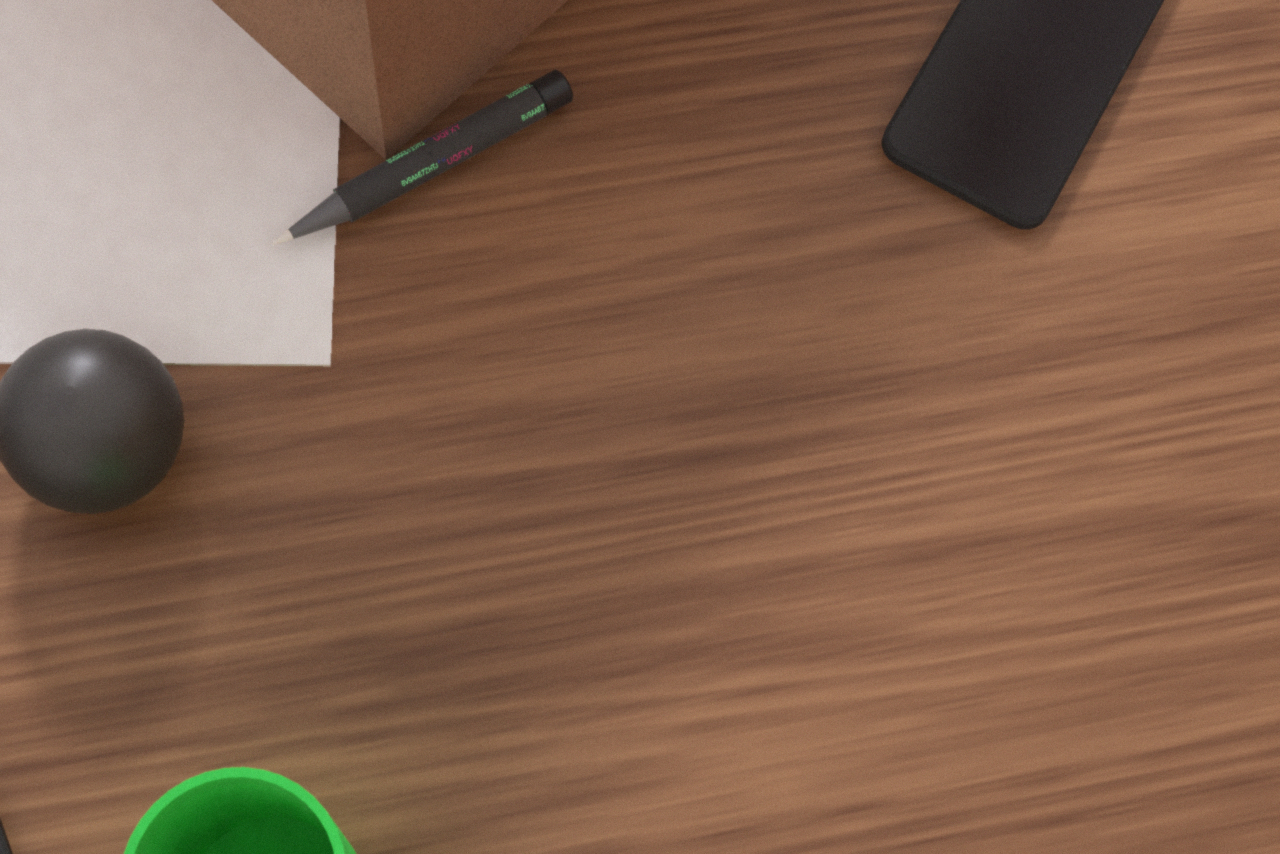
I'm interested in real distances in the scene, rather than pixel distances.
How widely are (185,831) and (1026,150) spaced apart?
1.380 feet

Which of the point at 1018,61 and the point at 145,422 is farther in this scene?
the point at 1018,61

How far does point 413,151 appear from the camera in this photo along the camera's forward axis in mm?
748

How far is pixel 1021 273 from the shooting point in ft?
2.517

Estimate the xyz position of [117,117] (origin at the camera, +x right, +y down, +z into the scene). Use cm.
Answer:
(-20.8, -12.3, 76.0)

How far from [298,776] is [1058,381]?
0.329m

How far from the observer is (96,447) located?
0.657 meters

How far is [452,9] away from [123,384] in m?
0.184

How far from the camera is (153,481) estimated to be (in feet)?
2.237

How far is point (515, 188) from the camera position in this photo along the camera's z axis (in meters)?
0.764

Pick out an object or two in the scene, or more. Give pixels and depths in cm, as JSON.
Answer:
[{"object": "marker", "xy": [436, 154], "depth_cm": 74.8}]

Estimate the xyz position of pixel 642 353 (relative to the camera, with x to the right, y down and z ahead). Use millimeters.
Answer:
(1, -29, 745)

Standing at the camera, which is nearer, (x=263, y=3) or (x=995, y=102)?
(x=263, y=3)

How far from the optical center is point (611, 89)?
78.1 cm

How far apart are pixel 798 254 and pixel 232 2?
0.247 meters

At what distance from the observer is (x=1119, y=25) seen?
31.38 inches

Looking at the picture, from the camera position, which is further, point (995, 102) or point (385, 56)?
point (995, 102)

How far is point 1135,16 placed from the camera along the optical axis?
79.9cm
